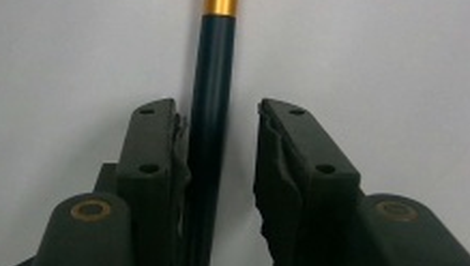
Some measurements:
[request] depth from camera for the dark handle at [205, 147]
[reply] 10 cm
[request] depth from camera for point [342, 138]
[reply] 12 cm
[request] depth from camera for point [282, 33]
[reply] 11 cm
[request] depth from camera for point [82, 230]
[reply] 6 cm
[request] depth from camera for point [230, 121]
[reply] 11 cm
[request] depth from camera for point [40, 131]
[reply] 10 cm
